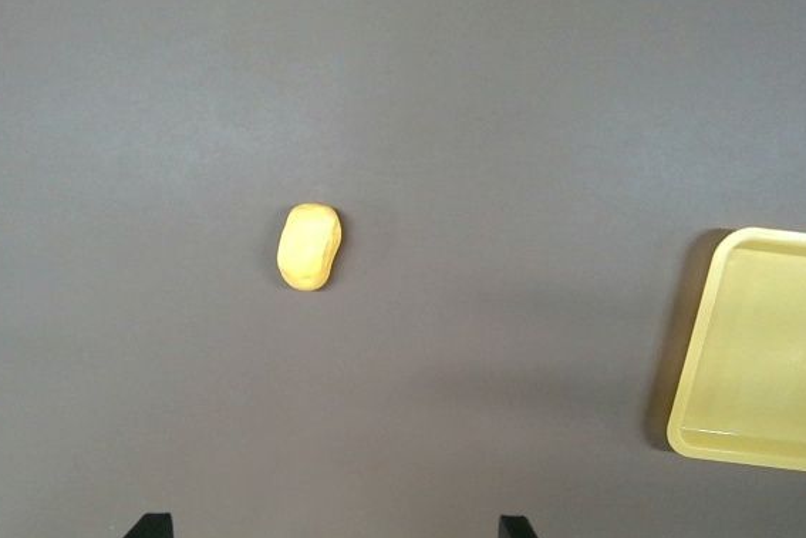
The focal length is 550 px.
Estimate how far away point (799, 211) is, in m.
0.580
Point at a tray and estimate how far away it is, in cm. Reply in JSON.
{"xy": [751, 352], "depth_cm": 61.6}
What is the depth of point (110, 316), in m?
0.654
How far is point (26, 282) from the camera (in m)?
0.650
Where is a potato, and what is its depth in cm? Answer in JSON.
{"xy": [309, 246], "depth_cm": 57.4}
